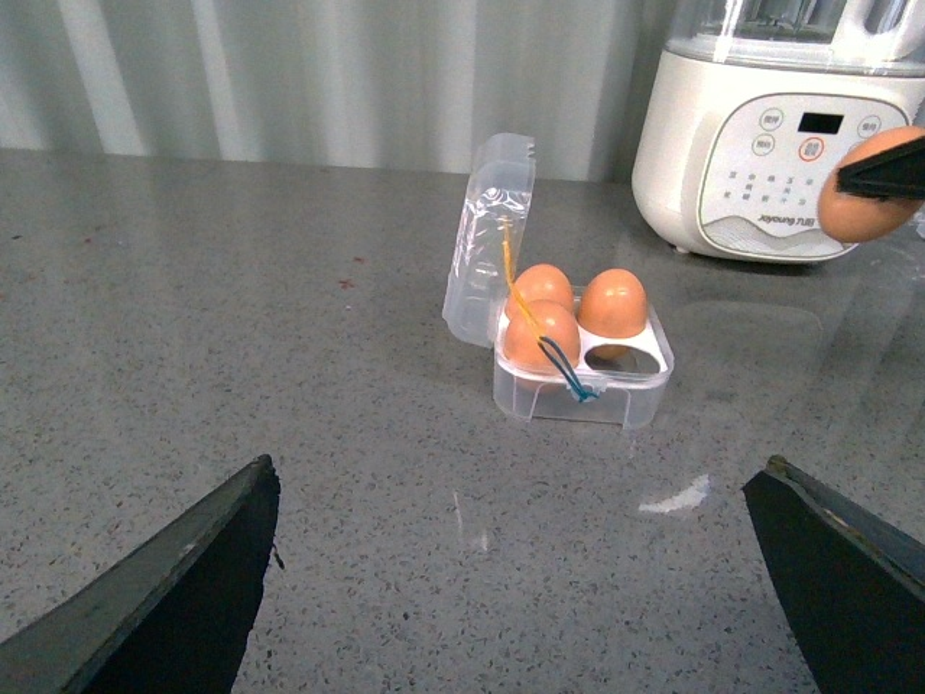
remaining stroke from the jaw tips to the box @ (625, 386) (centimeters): 18.0
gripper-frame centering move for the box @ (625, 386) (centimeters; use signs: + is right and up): (7.9, -9.8)
